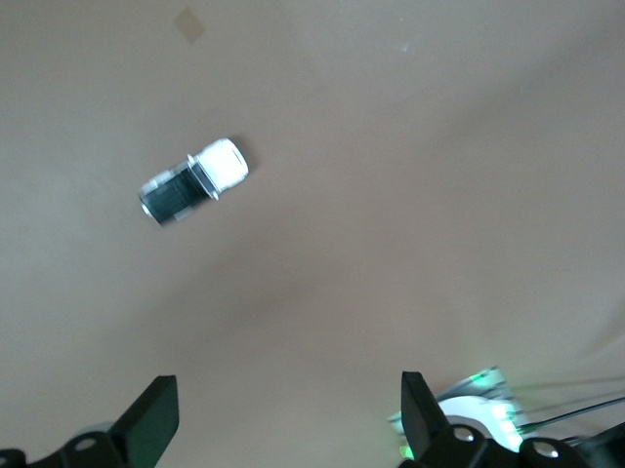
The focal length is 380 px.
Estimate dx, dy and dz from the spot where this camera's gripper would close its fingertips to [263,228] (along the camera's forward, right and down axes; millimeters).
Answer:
(342, -59, -75)

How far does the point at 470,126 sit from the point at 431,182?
0.274 feet

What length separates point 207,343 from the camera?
0.564m

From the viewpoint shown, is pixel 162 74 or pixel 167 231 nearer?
pixel 162 74

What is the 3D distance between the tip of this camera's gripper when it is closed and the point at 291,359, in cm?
43.8

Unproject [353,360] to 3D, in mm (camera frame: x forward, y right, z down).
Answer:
(591, 59, 191)

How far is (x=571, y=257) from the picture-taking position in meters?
0.550

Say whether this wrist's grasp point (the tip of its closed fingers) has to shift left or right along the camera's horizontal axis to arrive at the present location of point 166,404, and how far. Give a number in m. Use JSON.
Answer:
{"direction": "left", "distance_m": 0.045}

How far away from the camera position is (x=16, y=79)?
42.3cm

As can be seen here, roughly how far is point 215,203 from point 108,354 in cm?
29.1

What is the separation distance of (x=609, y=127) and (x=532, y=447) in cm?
54.1

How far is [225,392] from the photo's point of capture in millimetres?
598

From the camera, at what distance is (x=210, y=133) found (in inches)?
18.05

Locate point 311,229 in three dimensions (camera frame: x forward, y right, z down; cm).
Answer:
(51.0, -0.6, -1.2)

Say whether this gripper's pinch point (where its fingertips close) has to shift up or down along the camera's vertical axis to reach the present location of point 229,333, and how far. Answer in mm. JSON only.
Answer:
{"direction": "down", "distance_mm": 80}

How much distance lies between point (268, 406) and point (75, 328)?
31.3 centimetres

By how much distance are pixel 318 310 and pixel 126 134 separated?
0.344 meters

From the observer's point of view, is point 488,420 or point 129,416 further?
point 488,420

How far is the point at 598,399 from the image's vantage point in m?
0.656

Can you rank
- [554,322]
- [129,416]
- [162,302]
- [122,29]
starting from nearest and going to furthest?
[129,416]
[122,29]
[162,302]
[554,322]

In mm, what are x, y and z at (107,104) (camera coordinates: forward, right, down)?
(439, -243, -157)

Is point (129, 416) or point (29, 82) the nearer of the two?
point (129, 416)

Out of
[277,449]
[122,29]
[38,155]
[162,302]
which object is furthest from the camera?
[277,449]

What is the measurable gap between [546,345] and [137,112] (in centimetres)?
68.6

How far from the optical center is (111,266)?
1.679 feet

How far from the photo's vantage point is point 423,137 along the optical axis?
18.68 inches

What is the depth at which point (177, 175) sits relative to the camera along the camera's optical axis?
0.434 m
